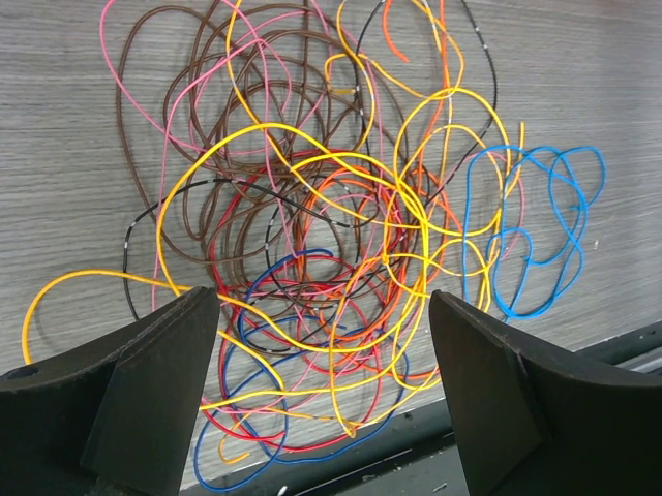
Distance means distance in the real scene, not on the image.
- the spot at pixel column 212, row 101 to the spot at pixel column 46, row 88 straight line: 7 centimeters
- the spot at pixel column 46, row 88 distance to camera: 18 centimeters
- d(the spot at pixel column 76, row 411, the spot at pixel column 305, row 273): 17 centimeters
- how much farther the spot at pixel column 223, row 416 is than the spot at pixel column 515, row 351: 15 centimeters
